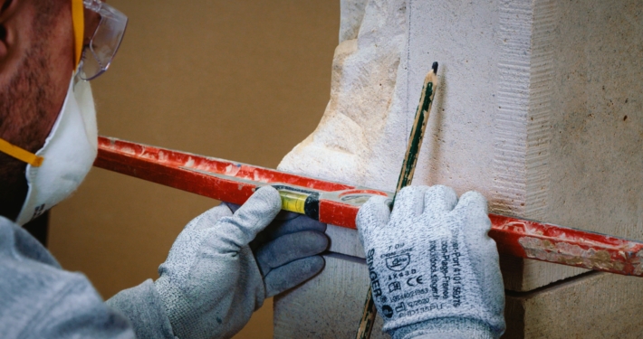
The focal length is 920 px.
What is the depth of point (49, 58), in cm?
72.7
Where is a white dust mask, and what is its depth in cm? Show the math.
Position in the image: (62, 153)
Edges: (24, 223), (88, 82)
Size in pixels = √((88 - 24)² + (223 - 82)²) = 155 px
Real size ≈ 13.0 cm
Depth = focal length · real size / size in pixels = 920 · 13.0 / 155 = 77.2 cm
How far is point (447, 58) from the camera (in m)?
0.786
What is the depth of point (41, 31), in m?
0.715
